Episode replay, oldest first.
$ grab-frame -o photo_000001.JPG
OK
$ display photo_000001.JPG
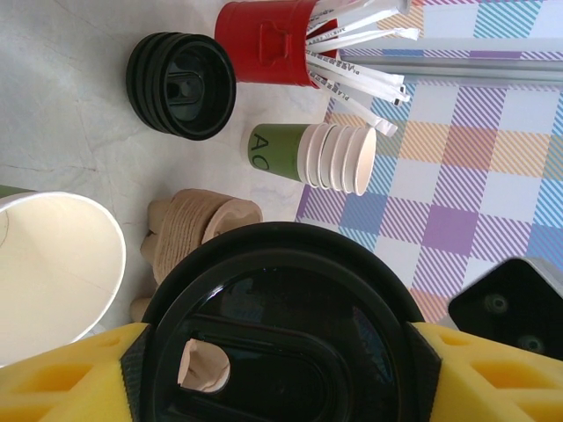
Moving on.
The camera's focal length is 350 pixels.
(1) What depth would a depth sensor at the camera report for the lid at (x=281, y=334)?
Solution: About 8.9 cm.
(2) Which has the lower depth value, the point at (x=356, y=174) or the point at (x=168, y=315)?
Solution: The point at (x=168, y=315).
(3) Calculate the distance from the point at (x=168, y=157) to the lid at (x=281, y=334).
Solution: About 31.9 cm.
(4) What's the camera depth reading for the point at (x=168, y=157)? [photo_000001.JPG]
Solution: About 37.1 cm.
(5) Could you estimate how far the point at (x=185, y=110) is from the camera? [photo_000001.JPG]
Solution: About 32.2 cm.
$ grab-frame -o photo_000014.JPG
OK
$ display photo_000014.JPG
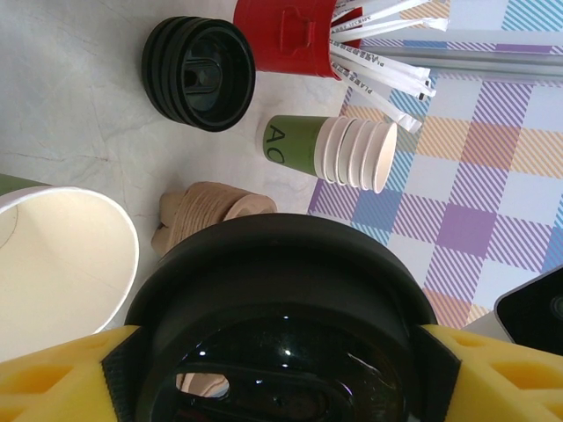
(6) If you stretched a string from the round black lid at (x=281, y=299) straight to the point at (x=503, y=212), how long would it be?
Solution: About 71.7 cm.
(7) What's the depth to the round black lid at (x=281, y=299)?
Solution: About 7.5 cm.
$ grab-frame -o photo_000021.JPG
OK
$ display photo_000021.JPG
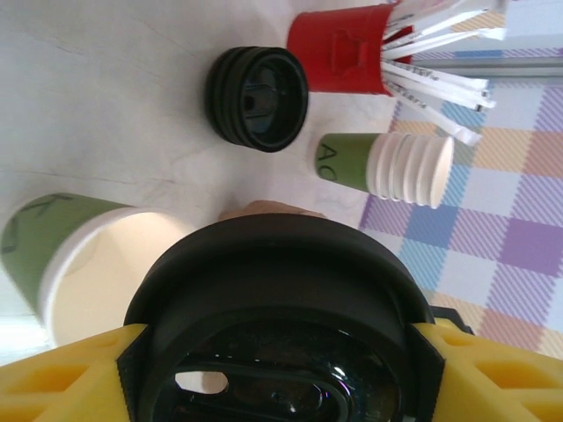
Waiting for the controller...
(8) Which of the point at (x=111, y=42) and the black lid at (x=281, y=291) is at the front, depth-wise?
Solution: The black lid at (x=281, y=291).
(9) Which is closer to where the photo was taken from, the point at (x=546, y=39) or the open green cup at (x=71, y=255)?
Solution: The open green cup at (x=71, y=255).
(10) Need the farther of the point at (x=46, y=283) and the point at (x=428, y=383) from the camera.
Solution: The point at (x=46, y=283).
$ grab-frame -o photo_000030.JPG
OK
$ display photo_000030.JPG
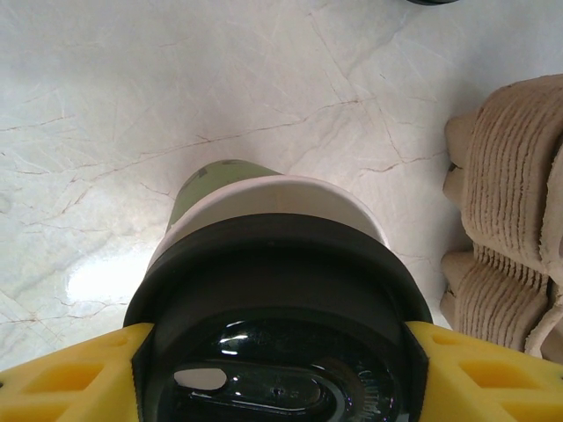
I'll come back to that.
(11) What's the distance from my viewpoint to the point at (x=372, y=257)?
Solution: About 8.4 cm.
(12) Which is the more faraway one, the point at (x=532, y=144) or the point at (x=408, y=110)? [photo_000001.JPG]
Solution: The point at (x=408, y=110).
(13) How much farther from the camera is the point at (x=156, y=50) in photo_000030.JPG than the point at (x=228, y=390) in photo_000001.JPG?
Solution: 8.7 cm.
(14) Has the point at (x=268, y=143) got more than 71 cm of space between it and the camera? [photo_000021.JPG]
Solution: Nope.
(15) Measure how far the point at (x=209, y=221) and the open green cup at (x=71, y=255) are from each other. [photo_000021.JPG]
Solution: About 21.5 cm.
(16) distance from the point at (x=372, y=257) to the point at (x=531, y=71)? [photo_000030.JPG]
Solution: About 26.1 cm.
